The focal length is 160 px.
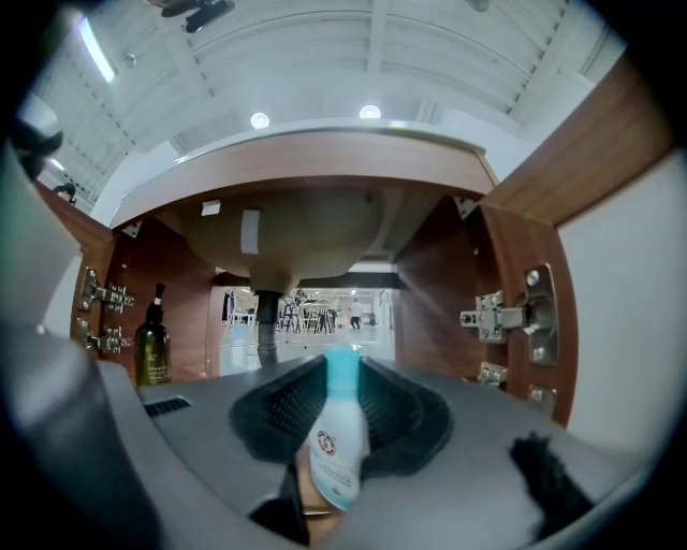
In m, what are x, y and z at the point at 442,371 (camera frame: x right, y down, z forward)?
(0.138, 0.138, 0.197)

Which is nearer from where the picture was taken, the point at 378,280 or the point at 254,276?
the point at 254,276

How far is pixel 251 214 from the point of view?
0.595ft

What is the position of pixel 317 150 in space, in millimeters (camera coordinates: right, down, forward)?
(-26, -106, 114)

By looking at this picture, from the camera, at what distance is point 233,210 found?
17.8 cm

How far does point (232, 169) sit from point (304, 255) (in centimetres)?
13.8

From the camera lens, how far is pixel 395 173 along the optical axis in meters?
0.108

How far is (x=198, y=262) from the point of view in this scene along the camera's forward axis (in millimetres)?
338

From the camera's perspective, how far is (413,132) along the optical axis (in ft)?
0.400

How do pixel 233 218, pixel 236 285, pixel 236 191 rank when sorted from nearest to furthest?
1. pixel 236 191
2. pixel 233 218
3. pixel 236 285

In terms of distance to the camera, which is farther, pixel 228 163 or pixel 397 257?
pixel 397 257

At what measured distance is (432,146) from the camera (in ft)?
0.398

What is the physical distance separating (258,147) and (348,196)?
0.112 metres

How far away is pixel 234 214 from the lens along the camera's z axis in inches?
7.10

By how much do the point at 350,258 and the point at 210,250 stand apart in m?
0.232

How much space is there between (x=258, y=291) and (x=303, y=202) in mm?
162

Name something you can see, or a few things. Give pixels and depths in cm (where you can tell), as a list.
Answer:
- open cabinet (440,289): 22.4 cm
- white bottle (335,440)
- dark pump bottle (151,349)

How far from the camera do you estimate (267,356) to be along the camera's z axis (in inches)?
9.18
